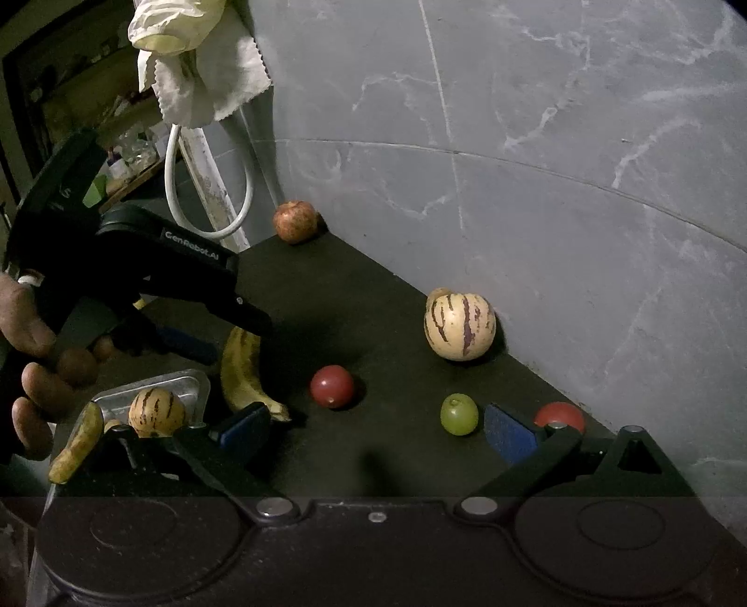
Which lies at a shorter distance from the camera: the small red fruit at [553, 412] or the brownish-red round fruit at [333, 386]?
The small red fruit.
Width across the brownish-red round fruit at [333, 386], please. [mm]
Approximately 32 mm.
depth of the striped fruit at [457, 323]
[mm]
Approximately 230 mm.
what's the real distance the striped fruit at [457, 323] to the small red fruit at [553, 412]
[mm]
Approximately 87 mm.
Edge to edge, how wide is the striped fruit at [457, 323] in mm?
Approximately 52 mm.
